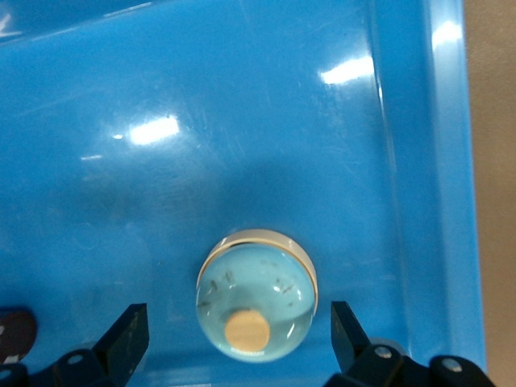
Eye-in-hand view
For the fingers to line up with the blue bell, the hand should shift 1 cm to the right.
To line up on the blue bell, the camera view shows the gripper should go up.
